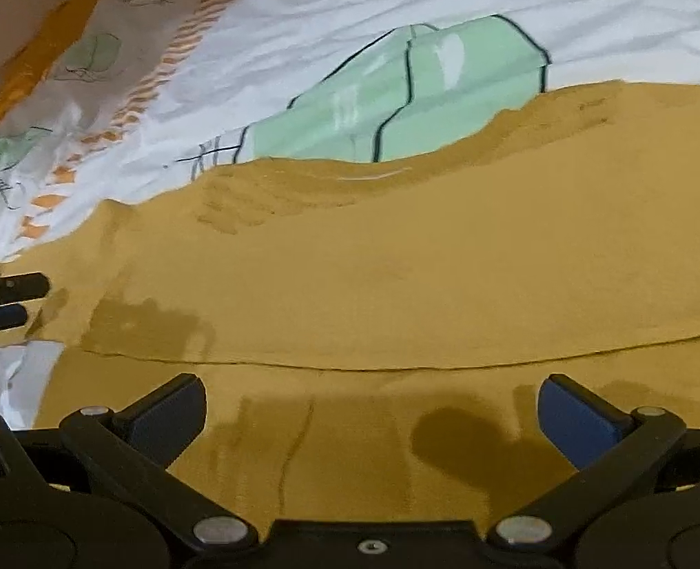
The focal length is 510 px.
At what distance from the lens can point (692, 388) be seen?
0.135 meters

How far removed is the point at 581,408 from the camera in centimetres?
10.2

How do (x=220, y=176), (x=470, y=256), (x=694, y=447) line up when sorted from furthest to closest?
1. (x=220, y=176)
2. (x=470, y=256)
3. (x=694, y=447)

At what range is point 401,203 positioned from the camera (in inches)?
10.43

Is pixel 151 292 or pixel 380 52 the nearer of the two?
pixel 151 292

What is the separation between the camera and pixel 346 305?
234 millimetres

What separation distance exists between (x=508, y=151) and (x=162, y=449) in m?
0.221

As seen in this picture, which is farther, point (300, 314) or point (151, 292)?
point (151, 292)

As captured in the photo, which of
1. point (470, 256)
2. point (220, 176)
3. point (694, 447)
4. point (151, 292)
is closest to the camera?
point (694, 447)

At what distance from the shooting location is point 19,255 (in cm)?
47.0

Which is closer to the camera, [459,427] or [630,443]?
[630,443]

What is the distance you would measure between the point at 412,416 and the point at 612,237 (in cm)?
10.5

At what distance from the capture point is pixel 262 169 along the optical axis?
1.175 feet

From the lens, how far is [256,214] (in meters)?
0.323

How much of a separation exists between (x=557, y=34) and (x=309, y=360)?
27.1cm

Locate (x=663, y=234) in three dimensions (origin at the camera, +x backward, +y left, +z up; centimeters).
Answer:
(-17.5, -12.3, 1.9)

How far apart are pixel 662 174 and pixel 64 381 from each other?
0.353 meters

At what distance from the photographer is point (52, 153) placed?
0.623 m

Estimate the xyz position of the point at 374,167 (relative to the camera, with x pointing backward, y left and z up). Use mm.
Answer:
(-304, -14, 70)

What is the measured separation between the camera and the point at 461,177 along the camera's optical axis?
256 mm

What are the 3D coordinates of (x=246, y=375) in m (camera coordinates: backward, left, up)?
(-0.234, 0.048, -0.042)

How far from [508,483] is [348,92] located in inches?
11.85

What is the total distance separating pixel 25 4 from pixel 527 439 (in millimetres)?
1320
